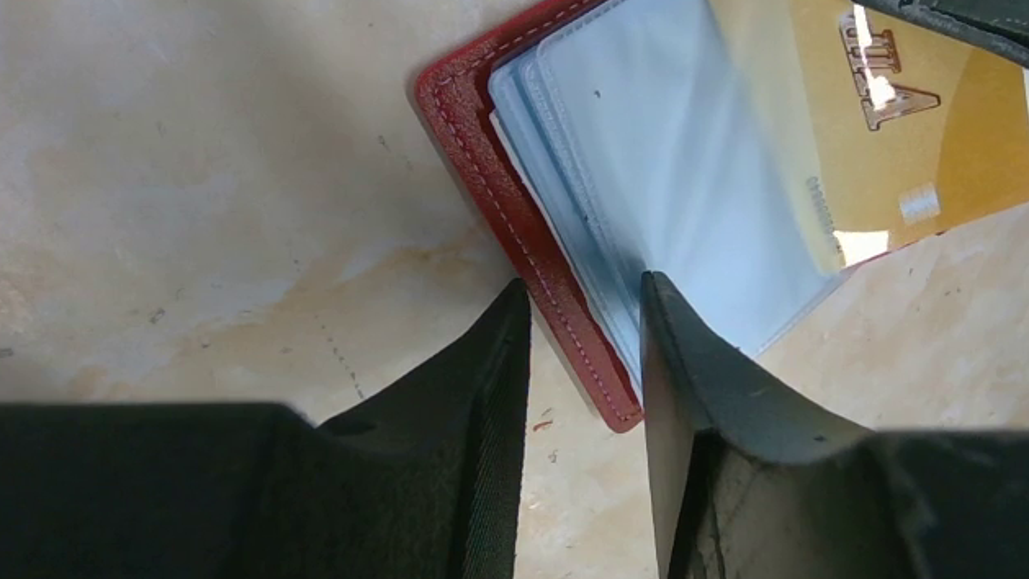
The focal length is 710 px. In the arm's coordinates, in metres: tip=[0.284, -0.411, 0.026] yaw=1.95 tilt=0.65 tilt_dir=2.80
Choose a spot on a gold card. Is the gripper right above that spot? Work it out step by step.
Gold card: at (887, 103)
Spot straight below the gripper: (589, 289)
Gap right in the picture ≈ 0.063 m
Gap up in the picture ≈ 0.036 m
Picture right, in the arm's axes = (cos(yaw), sin(yaw)) = (cos(1.95), sin(1.95)) = (-0.370, 0.929)
Picture up, in the arm's axes = (-sin(yaw), cos(yaw)) = (-0.929, -0.370)
Move = gap right · picture right + gap up · picture up = 0.063 · (-0.370, 0.929) + 0.036 · (-0.929, -0.370) = (-0.057, 0.045) m
New position = tip + move = (0.284, -0.411) + (-0.057, 0.045) = (0.227, -0.366) m
Length of the move = √((-0.057)² + 0.045²) = 0.073 m
Lined up (within 0.02 m)? 0.073 ≥ 0.02, so no
